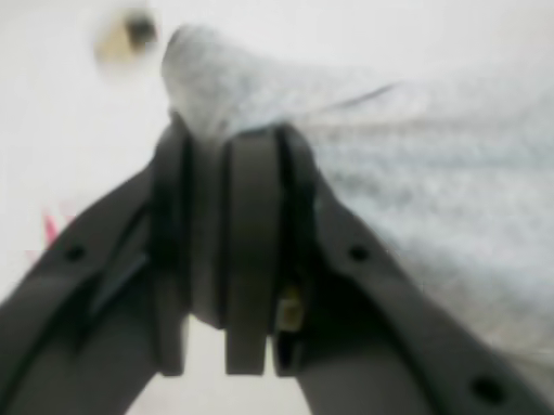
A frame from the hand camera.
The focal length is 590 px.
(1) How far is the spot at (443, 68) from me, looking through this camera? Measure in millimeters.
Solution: 400 mm.
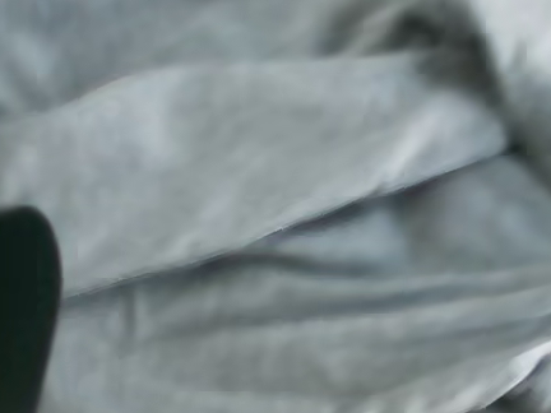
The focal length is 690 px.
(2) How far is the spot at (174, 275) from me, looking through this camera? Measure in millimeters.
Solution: 264 mm.
